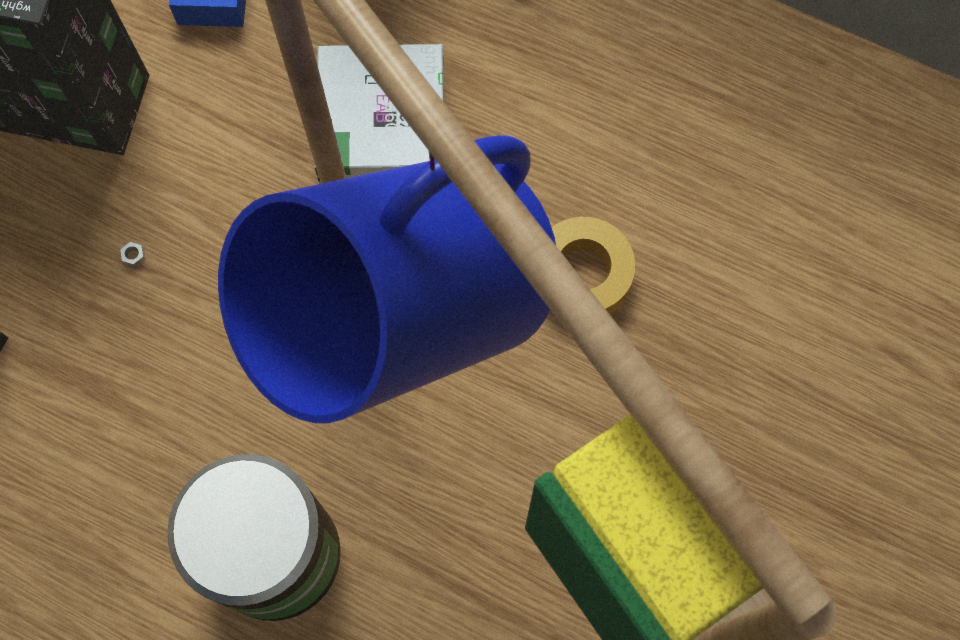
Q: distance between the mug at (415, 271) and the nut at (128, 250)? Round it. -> 40 cm
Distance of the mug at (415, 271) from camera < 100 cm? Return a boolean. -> true
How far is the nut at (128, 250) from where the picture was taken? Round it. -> 78 cm
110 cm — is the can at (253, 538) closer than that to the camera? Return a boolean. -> true
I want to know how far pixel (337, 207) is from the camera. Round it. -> 43 cm
